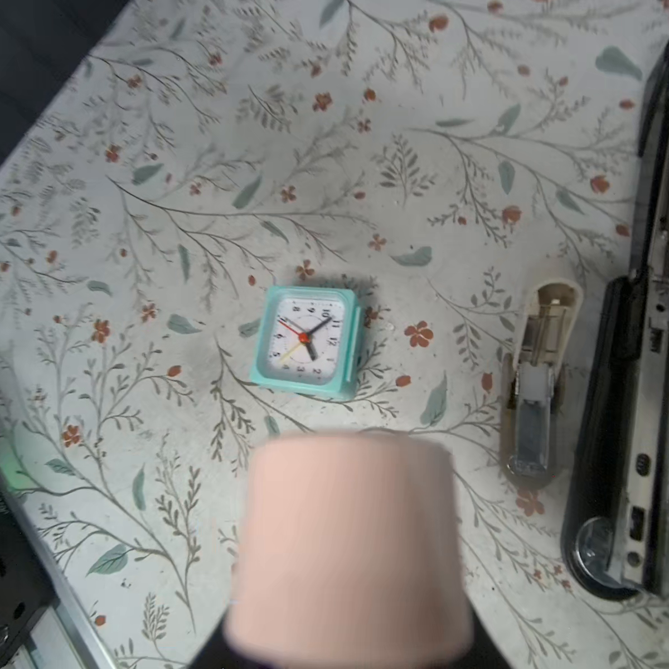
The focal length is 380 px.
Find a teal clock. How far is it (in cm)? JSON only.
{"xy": [311, 324], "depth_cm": 23.4}
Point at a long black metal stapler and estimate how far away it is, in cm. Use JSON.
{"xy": [619, 489], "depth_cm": 17.1}
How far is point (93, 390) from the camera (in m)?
0.29
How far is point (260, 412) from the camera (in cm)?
25.2
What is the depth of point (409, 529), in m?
0.07
